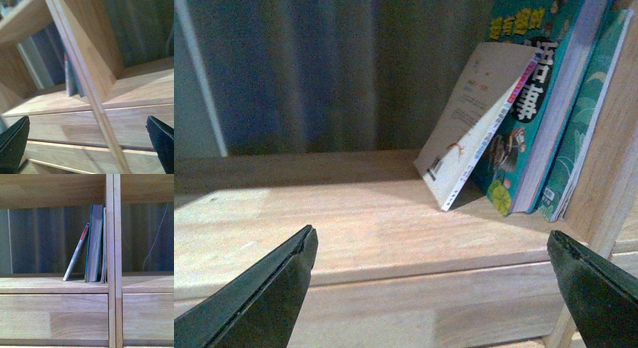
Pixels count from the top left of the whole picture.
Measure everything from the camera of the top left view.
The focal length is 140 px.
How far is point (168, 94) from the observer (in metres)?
0.326

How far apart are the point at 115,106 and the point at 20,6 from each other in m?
0.380

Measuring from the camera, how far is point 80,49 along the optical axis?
14.44 inches

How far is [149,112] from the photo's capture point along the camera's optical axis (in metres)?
0.347

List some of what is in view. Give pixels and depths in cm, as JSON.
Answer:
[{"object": "divider", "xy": [104, 119], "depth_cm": 42.0}]

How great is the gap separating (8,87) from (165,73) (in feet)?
2.526

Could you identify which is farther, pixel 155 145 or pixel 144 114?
pixel 144 114

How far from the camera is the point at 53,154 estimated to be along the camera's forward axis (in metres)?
0.645

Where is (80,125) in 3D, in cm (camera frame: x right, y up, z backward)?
(-2.4, -12.9, -48.2)

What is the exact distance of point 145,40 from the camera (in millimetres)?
637

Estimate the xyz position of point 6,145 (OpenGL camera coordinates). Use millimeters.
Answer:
(-40, -29, -68)

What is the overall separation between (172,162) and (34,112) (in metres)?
0.564

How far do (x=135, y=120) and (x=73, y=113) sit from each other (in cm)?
18.9

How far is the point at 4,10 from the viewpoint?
515 millimetres

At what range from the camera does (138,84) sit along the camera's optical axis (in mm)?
433

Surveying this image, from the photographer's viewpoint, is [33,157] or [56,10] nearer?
[56,10]

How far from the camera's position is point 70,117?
1.585 feet

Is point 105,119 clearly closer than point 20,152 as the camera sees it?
No
